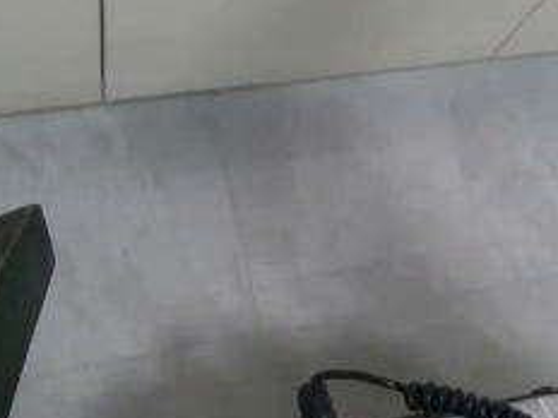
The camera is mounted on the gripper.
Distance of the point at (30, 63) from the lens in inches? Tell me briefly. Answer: I'd estimate 23.5 in.
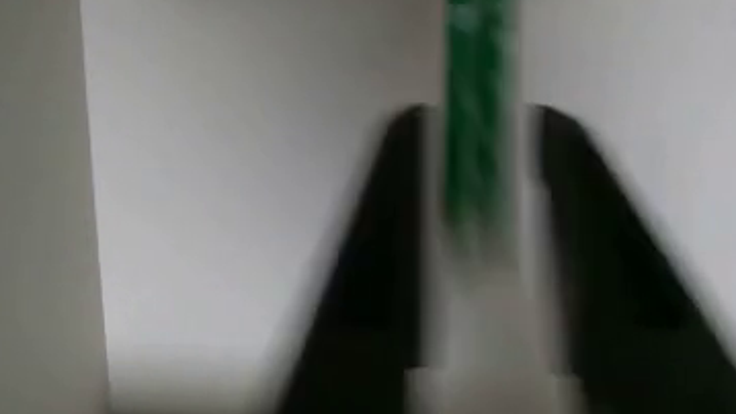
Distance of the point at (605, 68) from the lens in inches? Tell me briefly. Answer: I'd estimate 6.8 in.
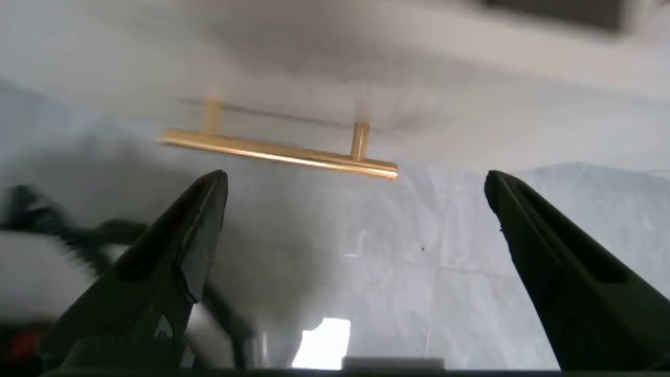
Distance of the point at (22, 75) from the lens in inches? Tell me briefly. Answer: I'd estimate 17.6 in.
